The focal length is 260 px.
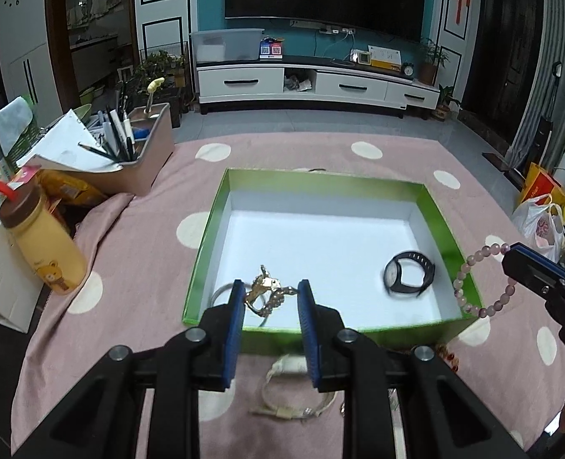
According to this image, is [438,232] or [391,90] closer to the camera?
[438,232]

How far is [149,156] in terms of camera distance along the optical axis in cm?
37.1

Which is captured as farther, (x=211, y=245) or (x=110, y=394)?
(x=211, y=245)

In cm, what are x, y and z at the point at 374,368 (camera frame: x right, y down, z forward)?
(2.8, 4.1, 6.5)

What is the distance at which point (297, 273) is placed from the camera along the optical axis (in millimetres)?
295

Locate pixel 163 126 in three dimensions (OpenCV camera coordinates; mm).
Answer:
(-218, -189, 409)

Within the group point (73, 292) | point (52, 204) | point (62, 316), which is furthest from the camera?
point (52, 204)

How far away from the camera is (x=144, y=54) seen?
143.4 cm

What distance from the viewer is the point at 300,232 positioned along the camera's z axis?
1.115ft

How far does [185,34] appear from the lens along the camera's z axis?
4.622ft

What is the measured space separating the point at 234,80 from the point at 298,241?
5.278ft

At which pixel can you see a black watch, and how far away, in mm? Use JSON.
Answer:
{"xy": [408, 272], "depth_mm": 301}

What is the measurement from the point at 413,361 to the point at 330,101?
6.644 ft

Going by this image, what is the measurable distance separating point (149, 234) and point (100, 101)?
10.094ft

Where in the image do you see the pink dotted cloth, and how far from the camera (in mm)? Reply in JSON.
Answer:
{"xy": [137, 249], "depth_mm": 302}

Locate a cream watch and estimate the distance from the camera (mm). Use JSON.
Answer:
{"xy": [291, 391], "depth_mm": 204}

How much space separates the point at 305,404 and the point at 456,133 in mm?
2632

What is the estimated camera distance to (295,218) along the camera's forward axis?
0.357 m

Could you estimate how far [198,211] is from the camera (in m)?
0.360

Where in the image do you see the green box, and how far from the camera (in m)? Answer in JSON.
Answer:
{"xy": [203, 245], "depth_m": 0.226}

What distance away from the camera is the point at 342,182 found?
322 mm
